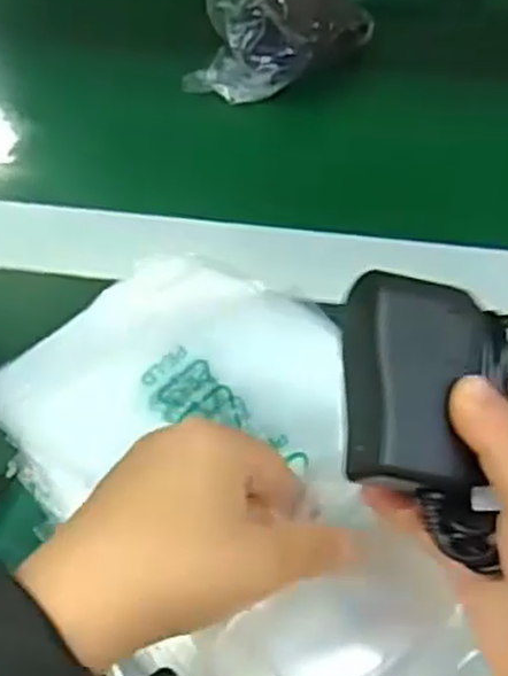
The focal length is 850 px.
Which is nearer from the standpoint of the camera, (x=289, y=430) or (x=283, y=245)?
(x=289, y=430)

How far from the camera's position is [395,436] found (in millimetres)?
278

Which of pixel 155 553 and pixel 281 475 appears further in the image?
pixel 281 475

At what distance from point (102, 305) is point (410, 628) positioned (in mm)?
227

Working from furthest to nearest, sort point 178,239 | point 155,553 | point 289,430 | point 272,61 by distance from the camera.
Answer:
point 272,61, point 178,239, point 289,430, point 155,553

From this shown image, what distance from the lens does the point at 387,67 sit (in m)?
0.625

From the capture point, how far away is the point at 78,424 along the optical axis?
1.279 feet

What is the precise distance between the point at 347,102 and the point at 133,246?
0.235m

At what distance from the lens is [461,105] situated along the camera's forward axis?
0.657 metres

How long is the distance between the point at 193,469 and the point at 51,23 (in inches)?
103.48

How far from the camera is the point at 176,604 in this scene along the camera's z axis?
0.836 ft

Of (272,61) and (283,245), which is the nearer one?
(283,245)

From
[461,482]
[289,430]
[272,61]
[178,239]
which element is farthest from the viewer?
[272,61]

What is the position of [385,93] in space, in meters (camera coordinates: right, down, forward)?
(0.095, -0.175, 0.637)

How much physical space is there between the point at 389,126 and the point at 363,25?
0.078 metres

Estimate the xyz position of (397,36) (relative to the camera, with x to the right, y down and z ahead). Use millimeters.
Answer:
(99, -208, 616)

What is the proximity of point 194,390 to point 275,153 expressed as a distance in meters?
0.305

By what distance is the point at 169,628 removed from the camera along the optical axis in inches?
9.97

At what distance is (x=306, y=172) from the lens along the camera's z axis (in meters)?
0.667

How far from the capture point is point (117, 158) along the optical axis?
2.706 meters

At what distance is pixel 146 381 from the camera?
40.5cm

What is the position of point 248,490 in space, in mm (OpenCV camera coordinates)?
(-2, 55, 301)

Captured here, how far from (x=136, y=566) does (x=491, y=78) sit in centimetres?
51.8
